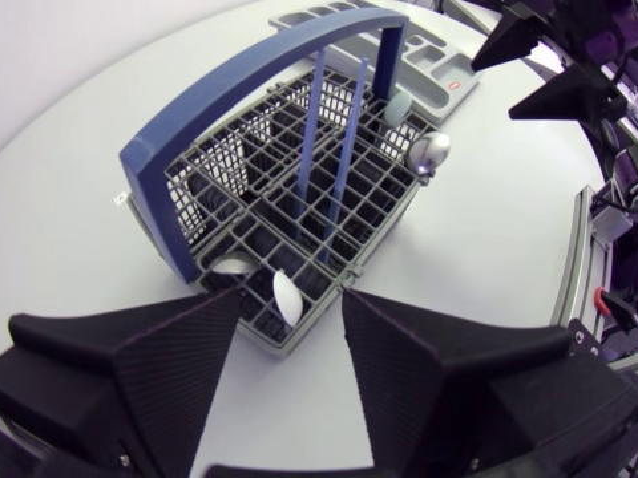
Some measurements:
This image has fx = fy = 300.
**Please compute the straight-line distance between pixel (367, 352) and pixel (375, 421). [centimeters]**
around 2.2 centimeters

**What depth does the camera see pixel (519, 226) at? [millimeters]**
around 347 millimeters

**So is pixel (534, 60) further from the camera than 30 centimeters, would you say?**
yes

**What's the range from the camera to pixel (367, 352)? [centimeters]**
around 8.5 centimeters

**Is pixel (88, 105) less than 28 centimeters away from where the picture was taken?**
no

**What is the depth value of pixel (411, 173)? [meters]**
around 0.202 meters

